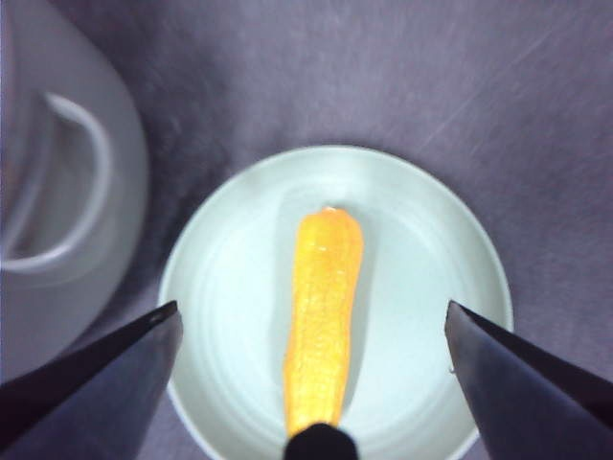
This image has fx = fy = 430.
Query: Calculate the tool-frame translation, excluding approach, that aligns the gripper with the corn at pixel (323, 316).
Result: right by 0.005 m, down by 0.056 m
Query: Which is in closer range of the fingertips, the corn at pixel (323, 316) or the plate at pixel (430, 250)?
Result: corn
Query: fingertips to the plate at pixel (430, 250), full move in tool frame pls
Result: right by 0.072 m, down by 0.036 m, forward by 0.127 m
